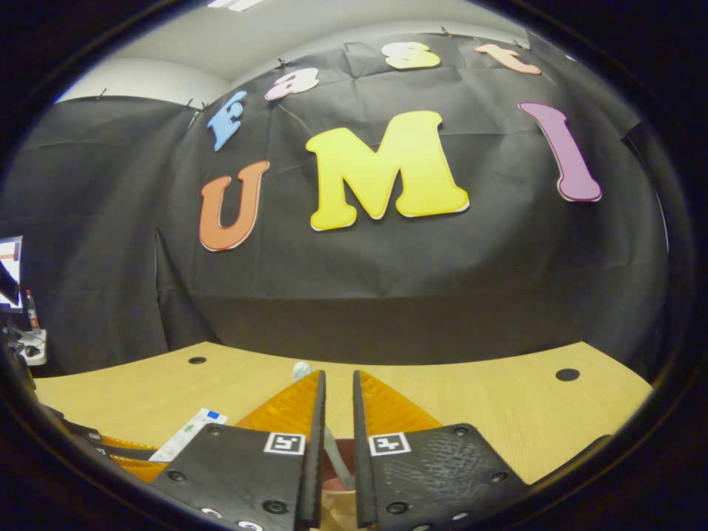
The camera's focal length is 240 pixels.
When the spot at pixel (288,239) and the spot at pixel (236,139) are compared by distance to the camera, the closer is the spot at pixel (288,239).
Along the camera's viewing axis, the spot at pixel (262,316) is 52.1 cm out.
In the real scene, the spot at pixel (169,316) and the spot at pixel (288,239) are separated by 62.5 cm, point to point.
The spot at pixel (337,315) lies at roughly 45.9 cm from the camera.
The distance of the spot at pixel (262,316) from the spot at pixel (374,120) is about 60.9 cm.
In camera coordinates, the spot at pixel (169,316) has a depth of 66.6 cm.
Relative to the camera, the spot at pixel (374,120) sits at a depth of 47.8 cm.
